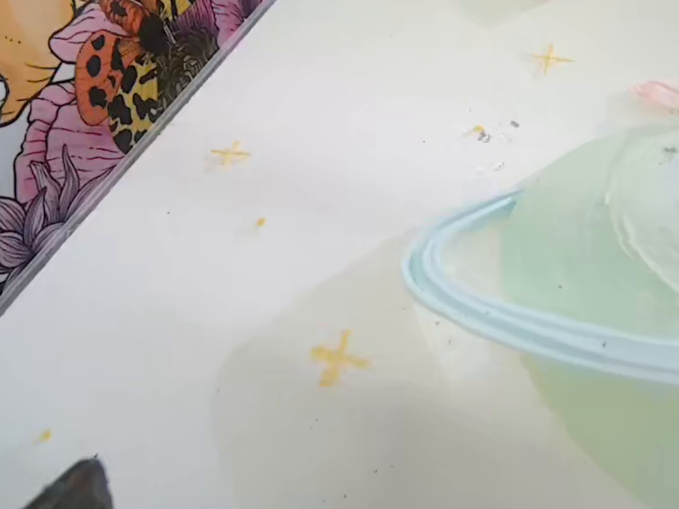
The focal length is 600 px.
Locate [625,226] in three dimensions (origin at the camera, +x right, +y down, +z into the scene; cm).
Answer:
(13.2, -1.2, 26.5)

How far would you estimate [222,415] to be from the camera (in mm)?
256

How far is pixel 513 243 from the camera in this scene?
274mm

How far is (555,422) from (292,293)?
12.3cm

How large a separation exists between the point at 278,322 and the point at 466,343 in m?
0.082

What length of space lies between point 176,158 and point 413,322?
0.173 meters

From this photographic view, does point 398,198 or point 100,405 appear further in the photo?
point 398,198

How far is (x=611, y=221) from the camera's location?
0.269 metres

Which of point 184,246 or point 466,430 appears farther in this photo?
point 184,246

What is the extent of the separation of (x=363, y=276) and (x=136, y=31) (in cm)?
21.2

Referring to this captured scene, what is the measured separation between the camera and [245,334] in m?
0.276

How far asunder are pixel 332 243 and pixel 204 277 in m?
0.061

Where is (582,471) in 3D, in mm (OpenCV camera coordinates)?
(85, 69, 212)

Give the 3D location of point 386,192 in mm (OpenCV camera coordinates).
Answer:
(25, -31, 310)

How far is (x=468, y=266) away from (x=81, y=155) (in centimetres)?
23.3

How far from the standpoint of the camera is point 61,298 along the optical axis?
30.9 centimetres

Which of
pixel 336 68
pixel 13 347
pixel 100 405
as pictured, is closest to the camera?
pixel 100 405

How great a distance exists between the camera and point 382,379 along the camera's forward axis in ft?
0.821

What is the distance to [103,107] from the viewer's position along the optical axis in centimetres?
36.7

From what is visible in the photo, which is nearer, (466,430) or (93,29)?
(466,430)

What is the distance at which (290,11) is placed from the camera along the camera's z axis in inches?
17.06

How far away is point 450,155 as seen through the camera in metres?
0.318

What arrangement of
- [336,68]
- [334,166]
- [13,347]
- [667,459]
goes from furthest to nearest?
[336,68]
[334,166]
[13,347]
[667,459]
